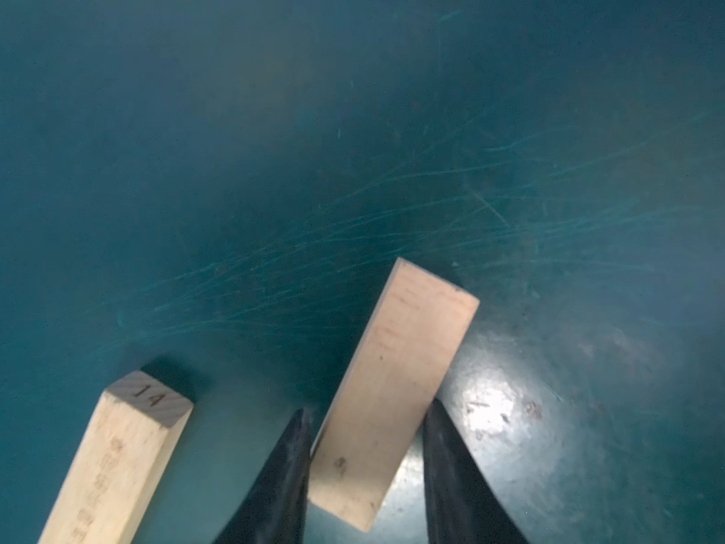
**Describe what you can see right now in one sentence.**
Two pale wooden blocks are on a scratched, shiny dark surface, one of them between the dark fingers of my gripper and the other partly out of view at the lower left.

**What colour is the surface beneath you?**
The surface is a dark teal colour.

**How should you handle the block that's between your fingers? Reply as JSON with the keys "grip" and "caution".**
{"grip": "close the fingers evenly on the two long sides of the block", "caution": "keep it level and lift it straight up so it doesn't twist or slip"}

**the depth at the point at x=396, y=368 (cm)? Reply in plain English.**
About 9.0 cm.

